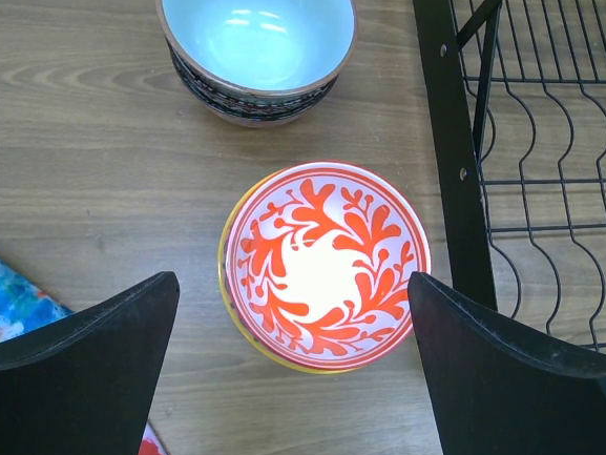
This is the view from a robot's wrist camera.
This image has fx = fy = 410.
1. Give me the depth of the red-patterned round bowl near x=327, y=263. Use a full sentence.
The camera sees the red-patterned round bowl near x=327, y=263 at a depth of 269 mm.
2. Quick one: depth of the wooden table near x=77, y=131? Use a full sentence.
Seen from the camera, the wooden table near x=77, y=131 lies at a depth of 306 mm.
3. Give the depth of the spot at pixel x=255, y=326 relative to the camera. Use a full sentence.
The photo places the spot at pixel x=255, y=326 at a depth of 217 mm.
4. between the spot at pixel x=561, y=247 and the spot at pixel x=82, y=432 which is further from camera
Use a full sentence.
When the spot at pixel x=561, y=247 and the spot at pixel x=82, y=432 are compared by camera distance, the farther is the spot at pixel x=561, y=247.
5. nearer the camera? the spot at pixel x=307, y=119 or the spot at pixel x=445, y=318
Use a full sentence.
In this photo, of the spot at pixel x=307, y=119 and the spot at pixel x=445, y=318, the one closer to the camera is the spot at pixel x=445, y=318.
6. Work out how far the spot at pixel x=408, y=94 is from the camera's viewpoint. Use a full sentence.
The spot at pixel x=408, y=94 is at a depth of 349 mm.
7. How far from the spot at pixel x=307, y=119 is the red-patterned round bowl near x=327, y=263? Use a full sentence.
The straight-line distance between the red-patterned round bowl near x=327, y=263 and the spot at pixel x=307, y=119 is 127 mm.
8. How far back from the lens is the spot at pixel x=19, y=30? Use a full sentence.
Looking through the camera, the spot at pixel x=19, y=30 is about 319 mm away.
